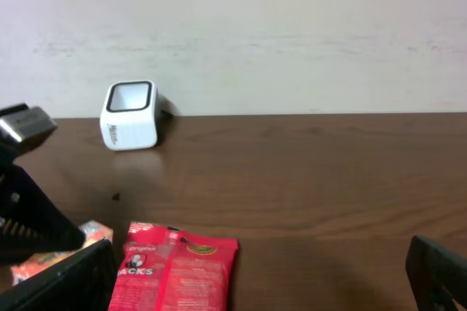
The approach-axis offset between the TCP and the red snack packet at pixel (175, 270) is 11.0 centimetres.
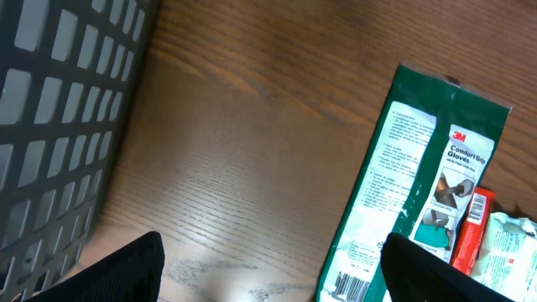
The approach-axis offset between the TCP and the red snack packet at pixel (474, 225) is 16.5 centimetres.
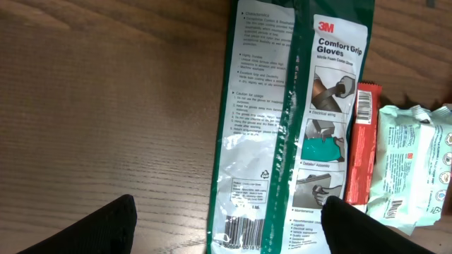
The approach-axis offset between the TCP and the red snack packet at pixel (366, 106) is 13.8 centimetres.
